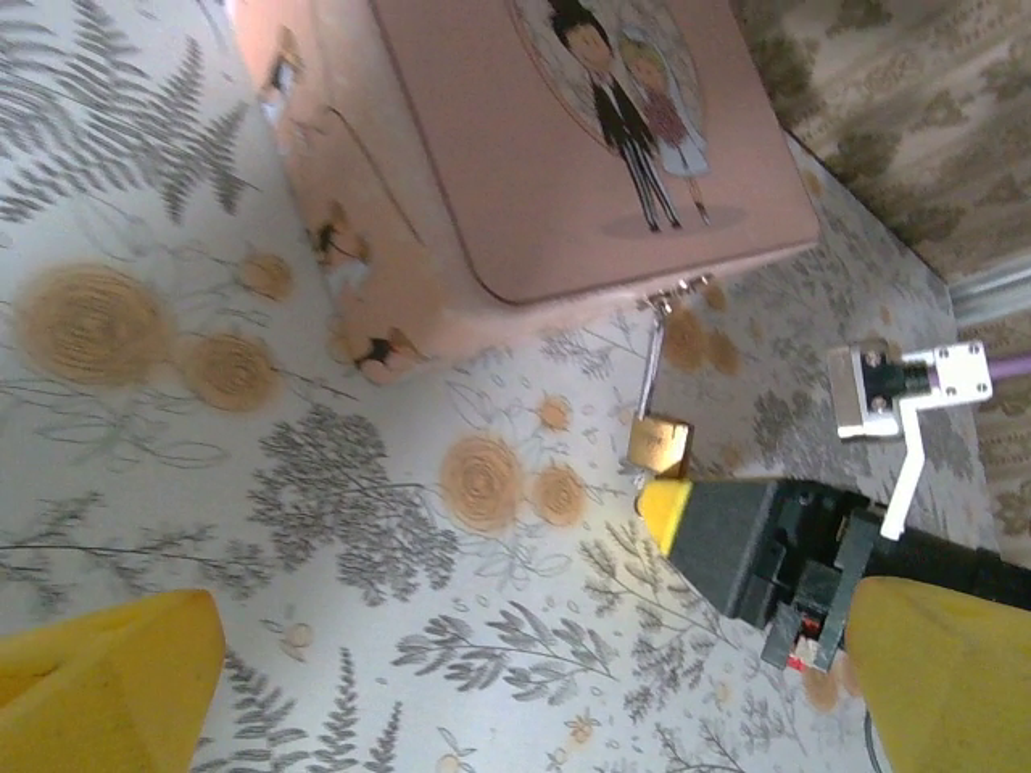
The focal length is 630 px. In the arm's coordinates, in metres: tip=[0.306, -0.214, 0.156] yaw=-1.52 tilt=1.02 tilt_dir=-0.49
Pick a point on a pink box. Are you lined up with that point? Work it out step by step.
Pink box: pixel (513, 168)
Spot straight below the gripper: (249, 625)
Offset right in the picture ≈ 0.036 m
Offset up in the picture ≈ 0.134 m
Picture right, in the arm's axes = (cos(yaw), sin(yaw)) = (cos(-1.52), sin(-1.52)) = (0.051, -0.999)
Picture up, in the arm's axes = (-sin(yaw), cos(yaw)) = (0.999, 0.051)
Move = offset right * picture right + offset up * picture up = 0.036 * (0.051, -0.999) + 0.134 * (0.999, 0.051) = (0.136, -0.029) m
Goal = tip + move = (0.306, -0.214) + (0.136, -0.029) = (0.442, -0.243) m
Length of the move = sqrt(0.136^2 + (-0.029)^2) = 0.139 m
Lined up (within 0.02 m)? 0.139 >= 0.02, so no
